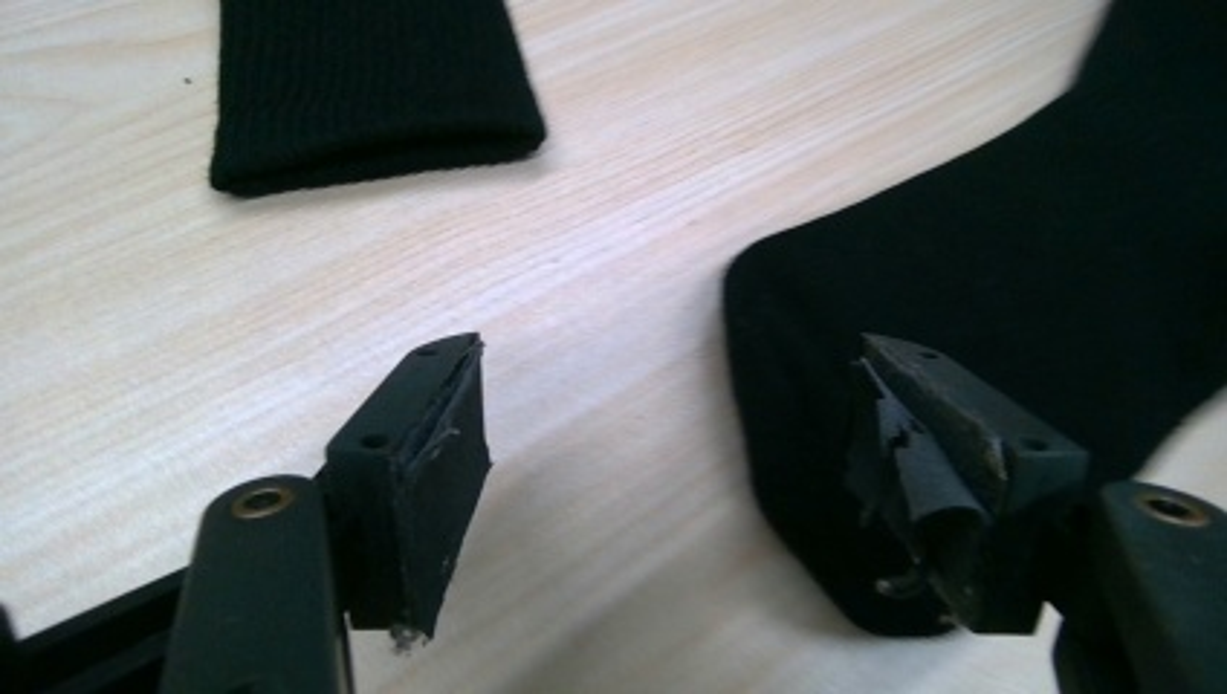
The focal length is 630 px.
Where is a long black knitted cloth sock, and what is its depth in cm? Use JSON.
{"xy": [1034, 261], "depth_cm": 15.2}
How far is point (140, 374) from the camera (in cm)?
12.1
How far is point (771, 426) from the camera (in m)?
0.126
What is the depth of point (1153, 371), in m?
0.142
